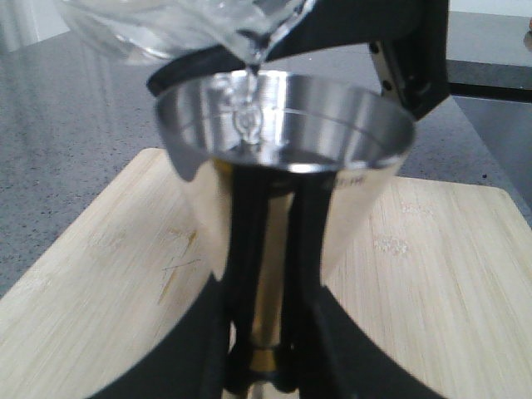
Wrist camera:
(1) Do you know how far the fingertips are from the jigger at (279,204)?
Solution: 5.6cm
